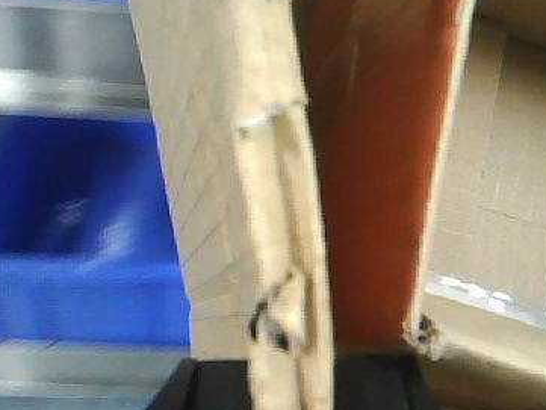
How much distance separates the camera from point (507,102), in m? 0.330 m.
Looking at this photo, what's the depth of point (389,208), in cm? 11.6 cm.
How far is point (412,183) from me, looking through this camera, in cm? 11.5 cm.
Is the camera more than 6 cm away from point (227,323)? Yep.
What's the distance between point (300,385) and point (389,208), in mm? 40 mm.
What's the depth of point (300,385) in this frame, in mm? 84 mm.
